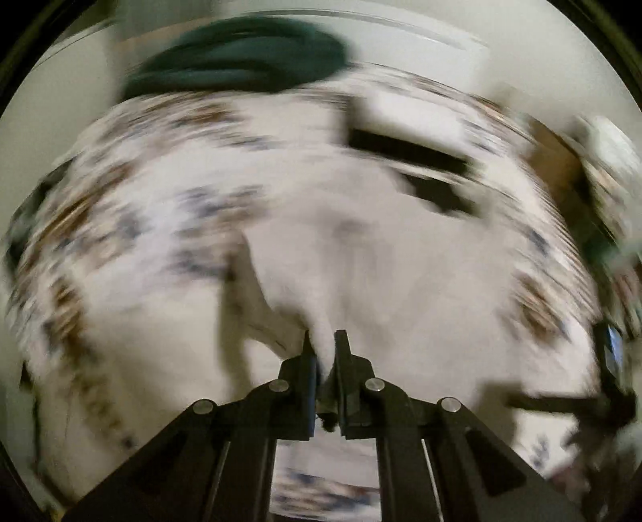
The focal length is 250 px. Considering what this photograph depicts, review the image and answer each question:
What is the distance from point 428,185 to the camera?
408 millimetres

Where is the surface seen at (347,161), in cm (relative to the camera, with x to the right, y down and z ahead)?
(4.9, -20.3, 42.4)

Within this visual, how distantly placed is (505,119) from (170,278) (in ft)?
6.280

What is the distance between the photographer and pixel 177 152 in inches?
15.73

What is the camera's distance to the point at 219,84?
0.544 meters

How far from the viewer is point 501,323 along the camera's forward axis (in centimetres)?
26.2

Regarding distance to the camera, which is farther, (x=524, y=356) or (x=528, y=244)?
(x=528, y=244)

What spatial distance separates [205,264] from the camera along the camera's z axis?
288 mm

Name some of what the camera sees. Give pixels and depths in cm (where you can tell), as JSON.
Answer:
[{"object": "white garment", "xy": [361, 249], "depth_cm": 31.8}, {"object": "floral-print tablecloth", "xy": [120, 201], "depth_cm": 32.5}, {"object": "dark green garment", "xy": [241, 56]}]

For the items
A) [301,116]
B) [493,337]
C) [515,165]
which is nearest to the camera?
[493,337]

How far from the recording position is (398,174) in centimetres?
41.7

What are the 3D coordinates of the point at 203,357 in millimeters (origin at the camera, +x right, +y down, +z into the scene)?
(-129, 95, 237)

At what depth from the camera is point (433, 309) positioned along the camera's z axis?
0.273m

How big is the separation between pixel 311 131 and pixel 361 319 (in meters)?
0.416

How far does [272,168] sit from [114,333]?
13.99 inches

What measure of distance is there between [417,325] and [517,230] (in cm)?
35.4

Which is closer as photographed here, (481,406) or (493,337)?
(481,406)

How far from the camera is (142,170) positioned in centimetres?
36.8
